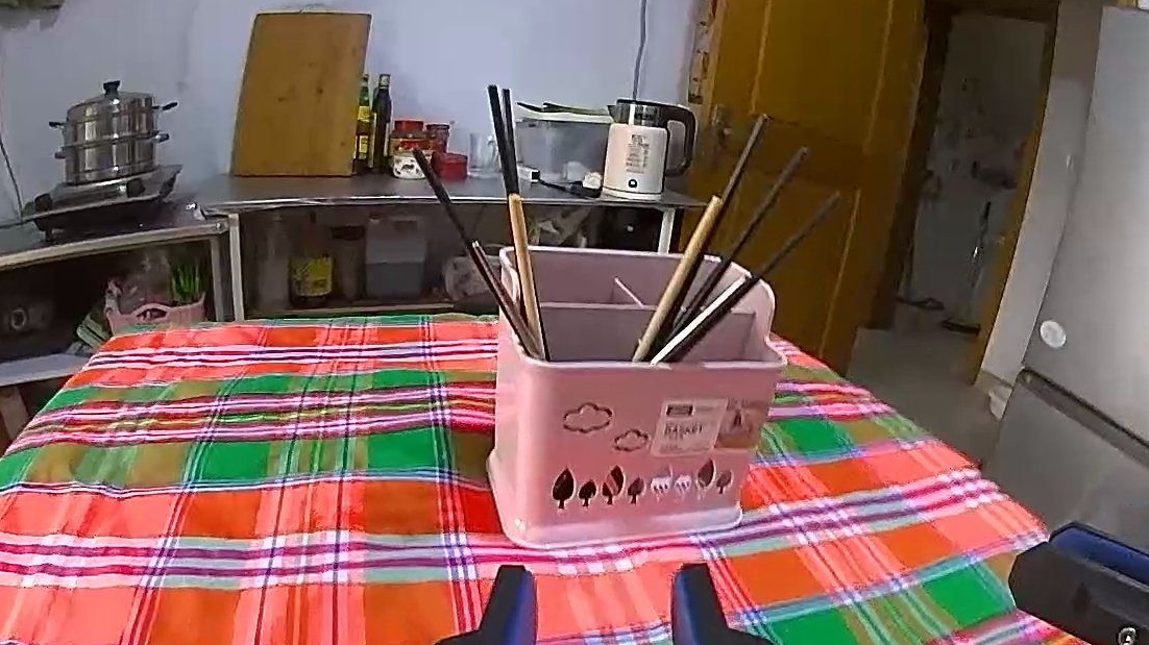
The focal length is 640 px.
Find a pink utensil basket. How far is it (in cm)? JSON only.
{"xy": [607, 447], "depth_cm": 33.4}
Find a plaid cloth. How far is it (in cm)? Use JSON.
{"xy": [242, 527], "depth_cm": 31.0}
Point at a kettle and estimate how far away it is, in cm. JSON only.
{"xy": [636, 151], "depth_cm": 140.9}
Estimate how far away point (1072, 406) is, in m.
0.979
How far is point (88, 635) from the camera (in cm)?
21.6
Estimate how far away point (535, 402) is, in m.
0.310
